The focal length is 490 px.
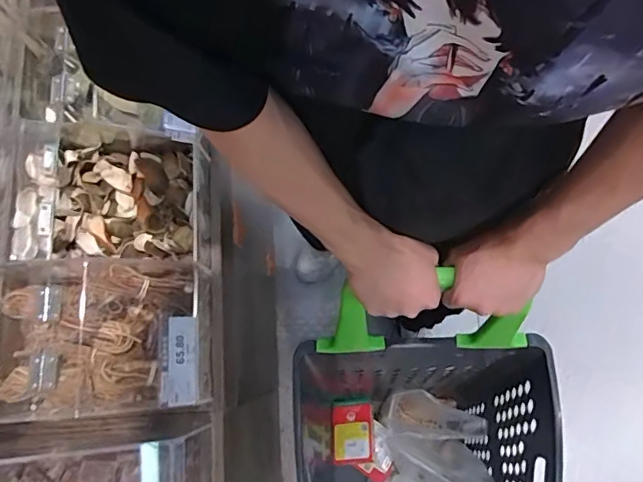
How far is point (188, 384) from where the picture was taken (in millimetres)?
564

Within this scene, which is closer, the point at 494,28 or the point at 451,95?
the point at 494,28

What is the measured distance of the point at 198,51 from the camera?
1.027ft

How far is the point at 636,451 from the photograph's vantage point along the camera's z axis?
120.1cm

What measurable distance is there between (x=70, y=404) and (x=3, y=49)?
1.442 ft

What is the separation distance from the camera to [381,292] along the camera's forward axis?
514mm

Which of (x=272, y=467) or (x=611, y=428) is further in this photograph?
(x=611, y=428)

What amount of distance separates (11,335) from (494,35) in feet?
1.997

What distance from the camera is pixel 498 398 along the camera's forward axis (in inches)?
35.25

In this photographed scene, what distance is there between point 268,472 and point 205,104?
88.5 centimetres

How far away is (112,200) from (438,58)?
50.3 centimetres

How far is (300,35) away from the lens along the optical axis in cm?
33.2

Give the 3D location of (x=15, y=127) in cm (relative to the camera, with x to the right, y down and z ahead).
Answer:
(-38.6, -14.4, 62.7)

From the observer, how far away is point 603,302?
131.2cm

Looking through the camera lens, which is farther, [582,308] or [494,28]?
[582,308]

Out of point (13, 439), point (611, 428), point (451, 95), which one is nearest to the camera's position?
point (451, 95)

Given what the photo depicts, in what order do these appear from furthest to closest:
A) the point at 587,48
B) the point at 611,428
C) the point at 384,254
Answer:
1. the point at 611,428
2. the point at 384,254
3. the point at 587,48

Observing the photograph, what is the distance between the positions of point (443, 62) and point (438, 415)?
3.203ft

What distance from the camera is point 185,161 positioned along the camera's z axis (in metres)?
0.640

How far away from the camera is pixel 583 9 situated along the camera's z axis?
0.722 ft

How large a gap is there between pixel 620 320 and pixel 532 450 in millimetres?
708

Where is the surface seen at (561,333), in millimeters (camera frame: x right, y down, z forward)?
(647, 251, 1318)

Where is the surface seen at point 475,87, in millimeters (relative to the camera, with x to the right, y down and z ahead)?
(99, -99, 314)
